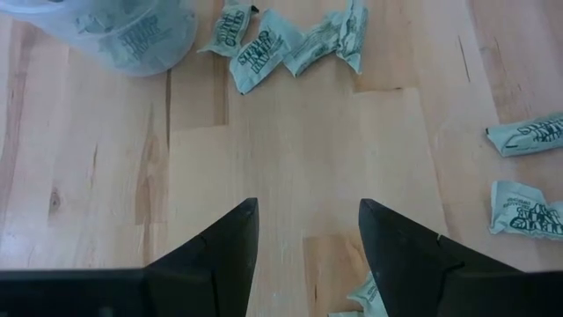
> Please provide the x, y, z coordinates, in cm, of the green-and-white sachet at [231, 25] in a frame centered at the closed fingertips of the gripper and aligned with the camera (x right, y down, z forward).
(-4.9, -12.2, 10.2)
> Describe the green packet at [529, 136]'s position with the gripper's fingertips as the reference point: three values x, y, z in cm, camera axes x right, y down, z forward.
(13.6, -3.5, 5.8)
